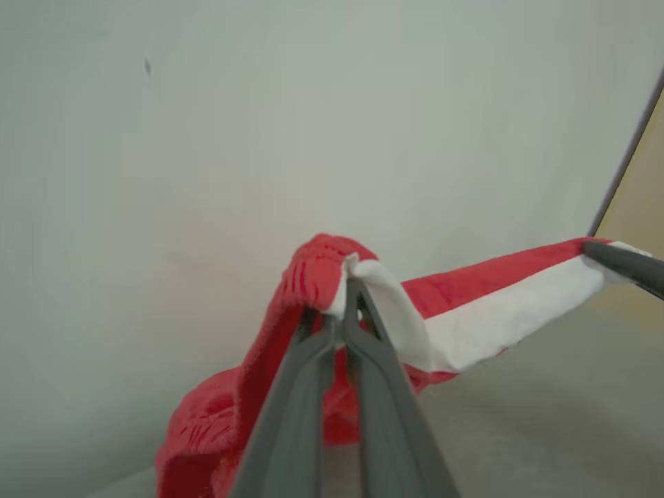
Q: Camera distance of the spot at pixel (560, 366)? (in cm) Just the number.
A: 40.3
Q: Can you tell how far the spot at pixel (277, 194) is from the camera? (in cm) Just the number.
A: 35.8
Q: For this image, determine the depth of the spot at pixel (223, 223). (in cm) Just the number.
A: 33.0
Q: Find the depth of the spot at pixel (624, 430). (in cm) Just the number.
A: 30.8
